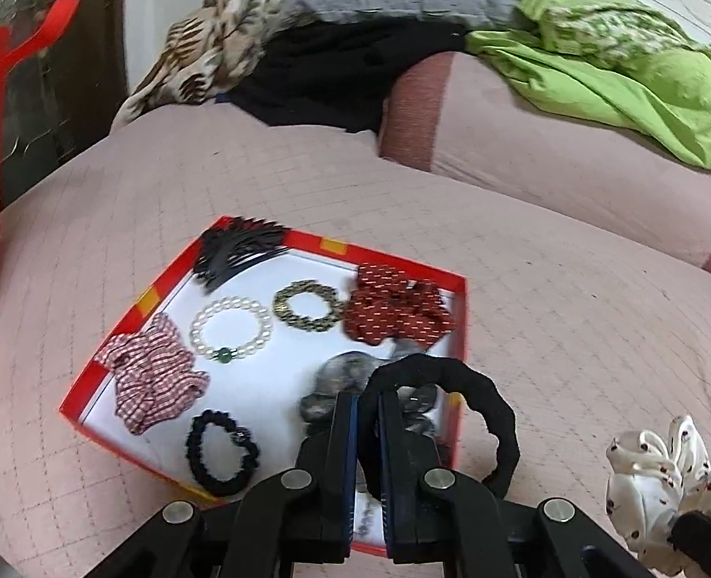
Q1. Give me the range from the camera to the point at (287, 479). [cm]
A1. In this image, the depth of the point at (287, 479) is roughly 7.8 centimetres.

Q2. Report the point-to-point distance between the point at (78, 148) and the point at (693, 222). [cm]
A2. Going straight from the point at (78, 148) to the point at (693, 222) covers 152.9 centimetres.

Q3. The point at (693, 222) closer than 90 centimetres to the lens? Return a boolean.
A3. True

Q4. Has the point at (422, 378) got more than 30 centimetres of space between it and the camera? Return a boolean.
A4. False

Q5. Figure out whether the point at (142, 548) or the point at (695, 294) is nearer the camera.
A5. From the camera's viewpoint, the closer of the point at (695, 294) and the point at (142, 548) is the point at (142, 548).

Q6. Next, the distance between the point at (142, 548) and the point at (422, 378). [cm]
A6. The direct distance between the point at (142, 548) and the point at (422, 378) works out to 10.0 centimetres.

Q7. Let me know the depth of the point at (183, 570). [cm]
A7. From where the picture was taken, the point at (183, 570) is about 5.0 centimetres away.

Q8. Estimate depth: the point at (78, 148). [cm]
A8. From the viewpoint of this photo, the point at (78, 148) is 85.2 centimetres away.

